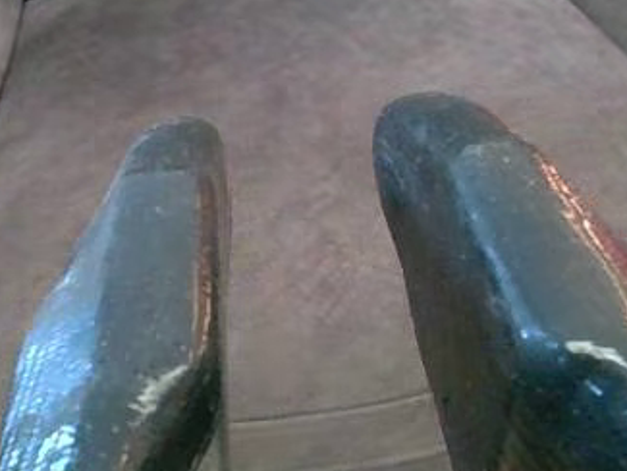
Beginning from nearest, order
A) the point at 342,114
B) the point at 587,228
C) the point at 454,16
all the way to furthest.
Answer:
the point at 587,228, the point at 342,114, the point at 454,16

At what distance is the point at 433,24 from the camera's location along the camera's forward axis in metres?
0.58

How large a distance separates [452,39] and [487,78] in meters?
0.05

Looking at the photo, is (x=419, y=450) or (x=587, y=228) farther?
(x=419, y=450)

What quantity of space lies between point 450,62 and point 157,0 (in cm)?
27.0

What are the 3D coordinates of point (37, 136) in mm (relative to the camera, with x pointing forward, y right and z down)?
(504, -187, -68)

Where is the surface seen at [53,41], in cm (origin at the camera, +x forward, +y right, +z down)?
(61.6, -21.7, -16.2)

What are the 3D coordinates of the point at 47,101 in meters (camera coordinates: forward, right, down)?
(0.535, -0.192, -0.097)

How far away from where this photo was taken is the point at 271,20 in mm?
595

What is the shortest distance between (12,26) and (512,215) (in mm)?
667

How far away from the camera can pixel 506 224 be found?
2.66 inches

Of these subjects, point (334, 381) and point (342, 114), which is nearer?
point (334, 381)

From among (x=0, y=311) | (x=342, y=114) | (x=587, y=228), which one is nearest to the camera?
(x=587, y=228)

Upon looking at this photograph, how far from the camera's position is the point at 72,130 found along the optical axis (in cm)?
50.4

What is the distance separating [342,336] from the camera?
0.43 m

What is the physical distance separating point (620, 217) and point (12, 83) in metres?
0.43

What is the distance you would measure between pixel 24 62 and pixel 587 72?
16.60 inches

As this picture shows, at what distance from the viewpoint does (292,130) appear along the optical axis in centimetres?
49.2

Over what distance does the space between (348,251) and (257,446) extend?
11.6 centimetres

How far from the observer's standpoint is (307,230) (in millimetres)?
447

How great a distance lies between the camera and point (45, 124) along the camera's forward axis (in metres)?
0.51

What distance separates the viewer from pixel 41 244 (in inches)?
17.23
